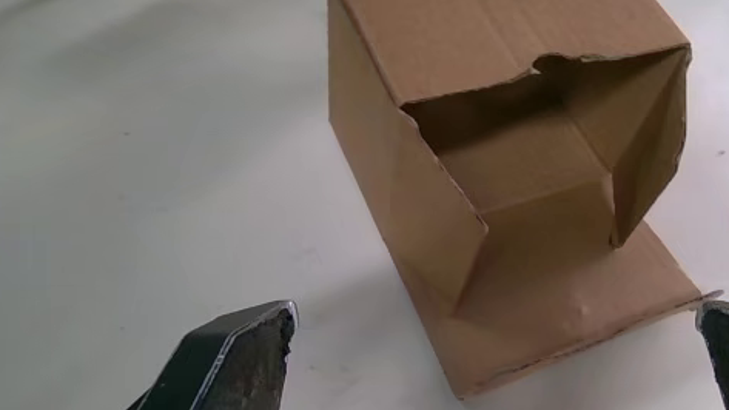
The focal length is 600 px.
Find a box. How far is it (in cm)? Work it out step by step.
Location: (509, 65)
Edge pixels: (361, 188), (689, 54)
Size in the image = √((689 - 361)² + (188 - 54)²) = 354 px
Physical size ≈ 12.8 cm
Depth = focal length · physical size / size in the image = 600 · 12.8 / 354 = 21.7 cm
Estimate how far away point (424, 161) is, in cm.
18.3
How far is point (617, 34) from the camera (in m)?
0.206
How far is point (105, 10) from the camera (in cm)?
29.5
